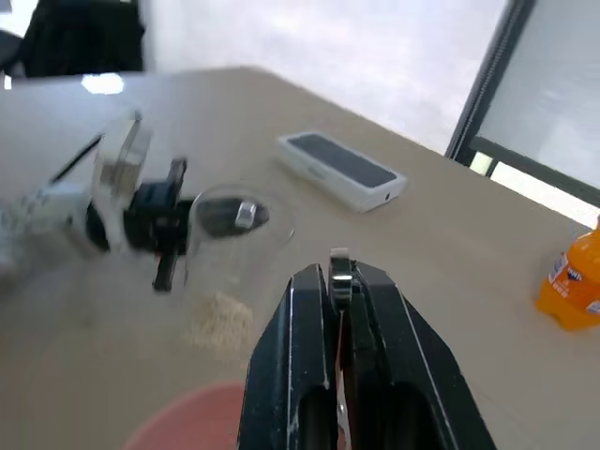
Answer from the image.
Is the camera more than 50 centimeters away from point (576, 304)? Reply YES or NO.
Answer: NO.
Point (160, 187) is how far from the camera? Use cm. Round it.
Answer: I'd estimate 30 centimeters.
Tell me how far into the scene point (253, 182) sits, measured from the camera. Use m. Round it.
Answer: It's roughly 0.51 meters from the lens.
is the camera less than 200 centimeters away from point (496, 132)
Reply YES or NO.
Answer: YES.
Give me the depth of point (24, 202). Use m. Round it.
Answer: It's roughly 0.29 meters from the lens.
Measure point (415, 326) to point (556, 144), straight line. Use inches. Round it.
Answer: ~30 inches
